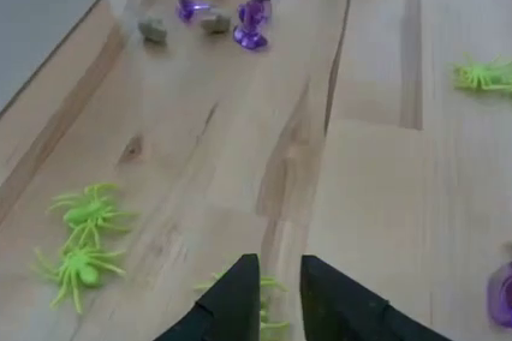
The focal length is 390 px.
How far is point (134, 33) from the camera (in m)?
0.217
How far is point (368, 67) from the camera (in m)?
0.197
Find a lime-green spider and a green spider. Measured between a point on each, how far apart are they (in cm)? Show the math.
Lime-green spider: pixel (480, 76), depth: about 19.2 cm
Green spider: pixel (93, 213), depth: about 14.9 cm
Gap in the image plane: about 18.8 cm
Depth gap = 19.2 - 14.9 = 4.3 cm
Straight-line distance = sqrt(gap in the image plane^2 + depth gap^2) = sqrt(18.8^2 + 4.3^2) = 19.3 cm
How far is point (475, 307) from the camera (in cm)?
12.8
